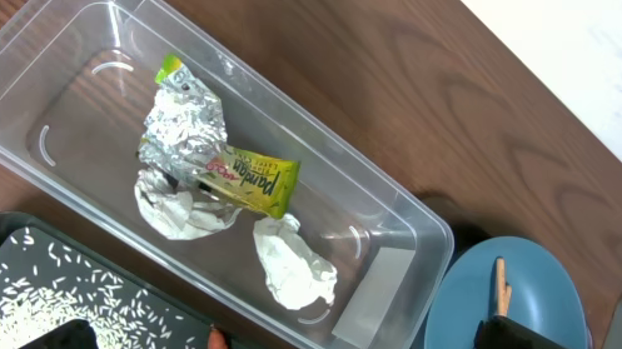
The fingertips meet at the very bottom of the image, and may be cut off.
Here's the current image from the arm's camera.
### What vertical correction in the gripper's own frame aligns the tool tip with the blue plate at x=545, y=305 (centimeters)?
Down 22.0cm.

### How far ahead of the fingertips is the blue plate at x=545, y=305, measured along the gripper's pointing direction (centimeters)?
26.2cm.

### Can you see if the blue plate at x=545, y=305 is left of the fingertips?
No.

